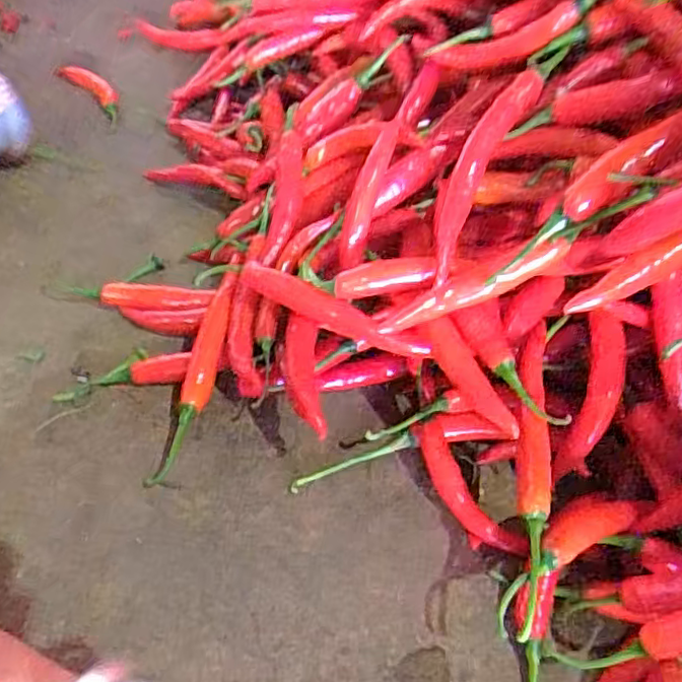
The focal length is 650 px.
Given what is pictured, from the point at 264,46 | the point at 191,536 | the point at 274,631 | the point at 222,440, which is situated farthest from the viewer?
the point at 264,46

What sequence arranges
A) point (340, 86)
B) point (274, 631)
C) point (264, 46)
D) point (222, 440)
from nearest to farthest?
1. point (274, 631)
2. point (222, 440)
3. point (340, 86)
4. point (264, 46)

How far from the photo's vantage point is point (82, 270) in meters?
0.544

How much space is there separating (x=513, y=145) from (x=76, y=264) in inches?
14.30

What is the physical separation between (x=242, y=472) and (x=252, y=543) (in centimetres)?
4.8

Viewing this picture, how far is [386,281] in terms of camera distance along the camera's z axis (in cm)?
39.6

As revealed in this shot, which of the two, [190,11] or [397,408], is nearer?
[397,408]

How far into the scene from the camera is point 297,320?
413 mm

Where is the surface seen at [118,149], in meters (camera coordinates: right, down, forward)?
(-0.225, -0.193, 0.660)

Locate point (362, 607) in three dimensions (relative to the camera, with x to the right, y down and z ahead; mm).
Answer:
(12, 149, 365)

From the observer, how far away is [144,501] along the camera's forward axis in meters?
0.405

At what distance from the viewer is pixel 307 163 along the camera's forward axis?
47.7 centimetres

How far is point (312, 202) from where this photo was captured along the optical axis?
1.536ft

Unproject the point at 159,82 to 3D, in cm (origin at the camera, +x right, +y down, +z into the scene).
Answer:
(-22.8, -32.5, 82.2)

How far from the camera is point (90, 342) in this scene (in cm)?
48.5

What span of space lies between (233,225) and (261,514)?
0.730ft

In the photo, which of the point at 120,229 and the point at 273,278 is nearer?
the point at 273,278

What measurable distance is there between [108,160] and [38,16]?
1.181ft

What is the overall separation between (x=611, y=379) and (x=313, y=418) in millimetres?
175

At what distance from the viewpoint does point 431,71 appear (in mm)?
458

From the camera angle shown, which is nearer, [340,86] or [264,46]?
[340,86]

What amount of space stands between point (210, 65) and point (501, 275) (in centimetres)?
49.7

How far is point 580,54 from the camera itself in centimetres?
41.0
